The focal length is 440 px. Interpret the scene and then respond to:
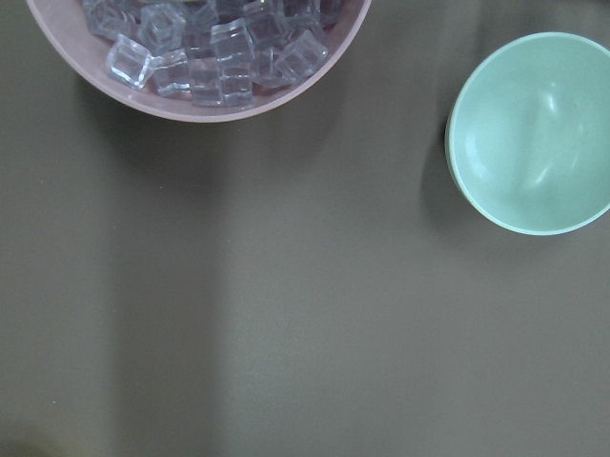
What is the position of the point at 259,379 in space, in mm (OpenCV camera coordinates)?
(-40, 130, 375)

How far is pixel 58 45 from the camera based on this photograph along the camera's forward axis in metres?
0.243

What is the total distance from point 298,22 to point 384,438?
34.2cm

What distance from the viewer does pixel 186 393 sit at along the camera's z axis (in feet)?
1.225

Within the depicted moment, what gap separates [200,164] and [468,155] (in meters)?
0.213

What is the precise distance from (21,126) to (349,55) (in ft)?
0.849

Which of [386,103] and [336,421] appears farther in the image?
[336,421]

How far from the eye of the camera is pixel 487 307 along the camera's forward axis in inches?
14.75

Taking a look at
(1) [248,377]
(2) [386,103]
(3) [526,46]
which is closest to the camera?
(3) [526,46]

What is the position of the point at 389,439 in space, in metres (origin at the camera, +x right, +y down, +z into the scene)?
(0.073, 0.187, 0.387)

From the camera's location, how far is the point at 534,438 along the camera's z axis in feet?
1.288

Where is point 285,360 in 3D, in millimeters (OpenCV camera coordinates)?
(-18, 113, 373)

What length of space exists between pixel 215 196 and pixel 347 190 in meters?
0.106

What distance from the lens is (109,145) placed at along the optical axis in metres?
0.343

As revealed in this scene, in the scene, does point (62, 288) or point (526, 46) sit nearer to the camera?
point (526, 46)

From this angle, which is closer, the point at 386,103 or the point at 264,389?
the point at 386,103

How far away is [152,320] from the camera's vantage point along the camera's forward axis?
1.193ft

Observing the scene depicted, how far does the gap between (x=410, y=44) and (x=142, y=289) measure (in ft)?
0.951

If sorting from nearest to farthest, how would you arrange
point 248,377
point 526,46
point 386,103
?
point 526,46
point 386,103
point 248,377

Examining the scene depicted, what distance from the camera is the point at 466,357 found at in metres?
0.380

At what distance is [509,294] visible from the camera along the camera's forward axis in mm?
374

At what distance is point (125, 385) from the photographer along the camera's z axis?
370mm

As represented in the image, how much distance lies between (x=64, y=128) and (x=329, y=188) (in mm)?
211
